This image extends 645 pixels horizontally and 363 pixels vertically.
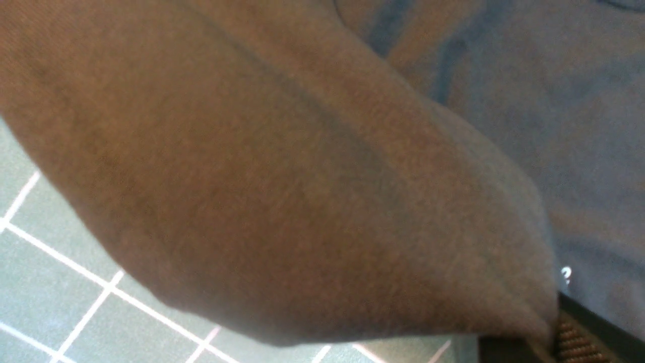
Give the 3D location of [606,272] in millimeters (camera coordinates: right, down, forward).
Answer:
(132, 40, 220)

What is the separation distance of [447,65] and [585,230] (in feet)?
0.335

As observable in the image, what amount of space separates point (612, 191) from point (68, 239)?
23.7 centimetres

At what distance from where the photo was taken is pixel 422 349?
8.66 inches

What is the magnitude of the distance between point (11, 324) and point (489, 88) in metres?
0.224

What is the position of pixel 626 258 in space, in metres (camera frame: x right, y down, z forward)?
(0.141, 0.033, 0.219)

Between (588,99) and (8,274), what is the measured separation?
0.254 meters

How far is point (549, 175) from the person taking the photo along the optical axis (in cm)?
20.5

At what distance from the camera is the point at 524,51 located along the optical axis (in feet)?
0.632

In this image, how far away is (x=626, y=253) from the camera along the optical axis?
0.717ft

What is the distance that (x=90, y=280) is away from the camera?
191mm

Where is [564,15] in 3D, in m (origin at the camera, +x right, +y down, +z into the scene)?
(0.097, -0.072, 0.191)

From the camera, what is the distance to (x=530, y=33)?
0.191 m

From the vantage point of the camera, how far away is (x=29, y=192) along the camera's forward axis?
179mm

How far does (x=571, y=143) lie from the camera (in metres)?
0.203

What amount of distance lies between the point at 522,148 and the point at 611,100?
45 millimetres

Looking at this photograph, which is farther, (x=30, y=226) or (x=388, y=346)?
(x=388, y=346)

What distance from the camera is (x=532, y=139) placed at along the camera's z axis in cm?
20.1

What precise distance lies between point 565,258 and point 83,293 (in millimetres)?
215
